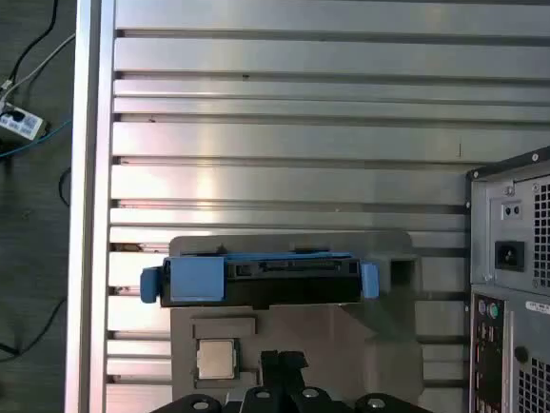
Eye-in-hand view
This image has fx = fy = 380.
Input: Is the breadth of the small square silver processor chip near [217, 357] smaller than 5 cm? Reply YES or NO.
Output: YES
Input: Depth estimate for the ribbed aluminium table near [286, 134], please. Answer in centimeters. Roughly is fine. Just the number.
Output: 35
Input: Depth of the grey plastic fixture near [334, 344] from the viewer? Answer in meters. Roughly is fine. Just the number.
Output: 0.33
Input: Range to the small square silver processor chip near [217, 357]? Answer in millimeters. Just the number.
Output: 323
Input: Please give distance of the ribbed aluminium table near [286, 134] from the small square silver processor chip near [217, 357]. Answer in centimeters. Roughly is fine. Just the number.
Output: 21
